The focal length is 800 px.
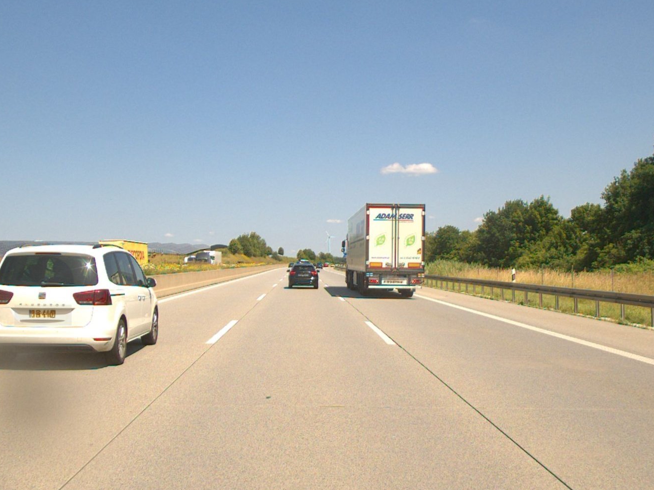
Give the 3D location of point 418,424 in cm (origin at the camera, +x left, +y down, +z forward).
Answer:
(-86, 162, 760)

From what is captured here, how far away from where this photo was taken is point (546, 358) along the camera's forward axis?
13.1m

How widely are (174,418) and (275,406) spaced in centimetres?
116

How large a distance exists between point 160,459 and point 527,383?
5.62 meters

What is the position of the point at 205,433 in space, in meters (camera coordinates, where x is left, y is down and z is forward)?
(1.07, 1.57, 7.02)

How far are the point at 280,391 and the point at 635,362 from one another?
6323 millimetres

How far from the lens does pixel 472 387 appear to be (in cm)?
998

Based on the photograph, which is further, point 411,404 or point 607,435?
point 411,404

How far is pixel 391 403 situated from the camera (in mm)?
8726

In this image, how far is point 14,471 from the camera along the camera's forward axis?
5.69 meters

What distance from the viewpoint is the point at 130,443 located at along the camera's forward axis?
6.61 meters

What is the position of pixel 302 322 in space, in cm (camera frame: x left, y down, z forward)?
(61, 186, 2015)

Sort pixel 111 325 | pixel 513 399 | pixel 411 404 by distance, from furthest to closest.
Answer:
pixel 111 325, pixel 513 399, pixel 411 404

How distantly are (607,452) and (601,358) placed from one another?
6998 mm

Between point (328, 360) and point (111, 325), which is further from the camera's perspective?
point (328, 360)

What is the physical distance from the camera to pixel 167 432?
7.12m

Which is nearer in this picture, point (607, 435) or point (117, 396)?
point (607, 435)

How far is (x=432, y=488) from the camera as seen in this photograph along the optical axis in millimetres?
5404

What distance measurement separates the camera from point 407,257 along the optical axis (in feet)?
113

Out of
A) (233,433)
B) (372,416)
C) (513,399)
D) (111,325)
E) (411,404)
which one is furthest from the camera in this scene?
(111,325)

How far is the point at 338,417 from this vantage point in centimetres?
787

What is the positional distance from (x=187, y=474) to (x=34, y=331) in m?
3.57

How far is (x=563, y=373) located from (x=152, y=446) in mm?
6652
